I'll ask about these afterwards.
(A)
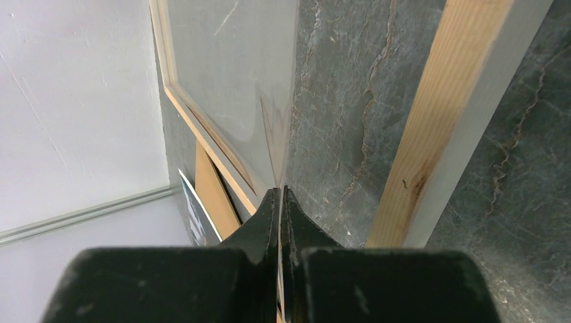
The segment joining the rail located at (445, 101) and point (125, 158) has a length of 852 mm.
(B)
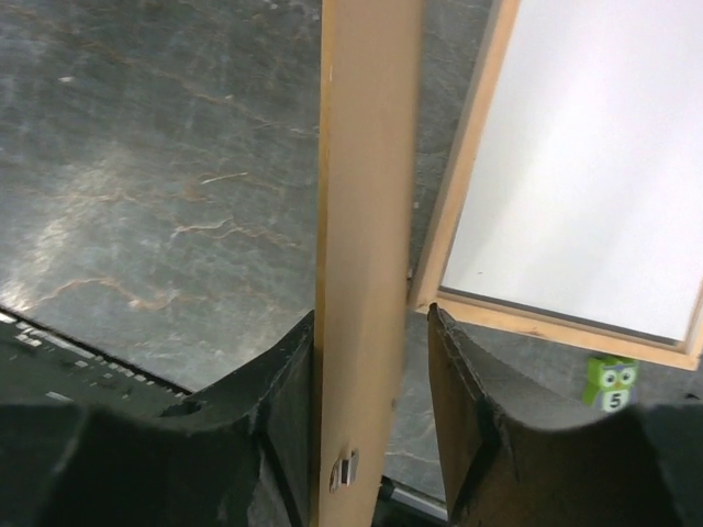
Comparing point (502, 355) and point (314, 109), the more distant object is point (502, 355).
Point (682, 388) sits 506 mm from the camera.
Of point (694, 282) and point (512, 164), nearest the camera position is point (512, 164).
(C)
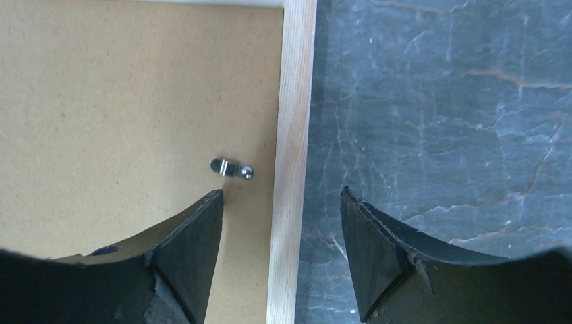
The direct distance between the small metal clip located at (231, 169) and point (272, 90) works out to 48 mm.
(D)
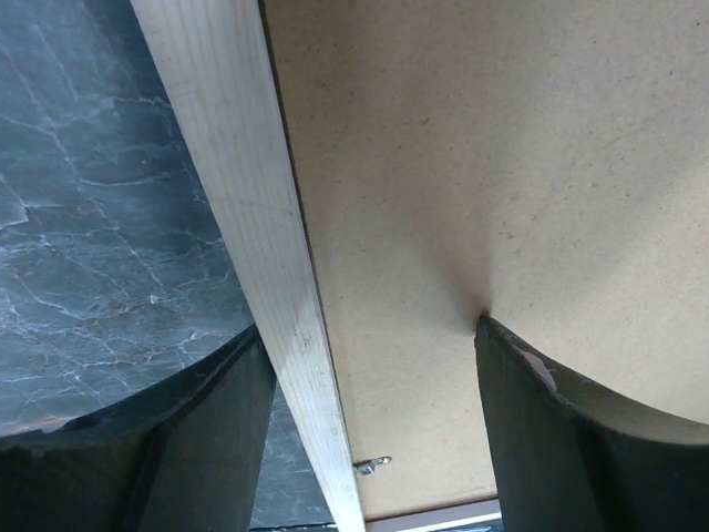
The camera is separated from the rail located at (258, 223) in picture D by 101 mm.
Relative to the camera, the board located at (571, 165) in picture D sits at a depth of 110 mm.
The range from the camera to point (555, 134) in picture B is 419 mm.
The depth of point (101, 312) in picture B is 363 mm.
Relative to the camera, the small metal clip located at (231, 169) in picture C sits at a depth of 160 mm.
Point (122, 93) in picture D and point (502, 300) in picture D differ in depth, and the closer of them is point (122, 93) in picture D.
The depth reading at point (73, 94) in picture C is 160 mm.
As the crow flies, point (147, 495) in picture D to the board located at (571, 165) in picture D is 105 mm.
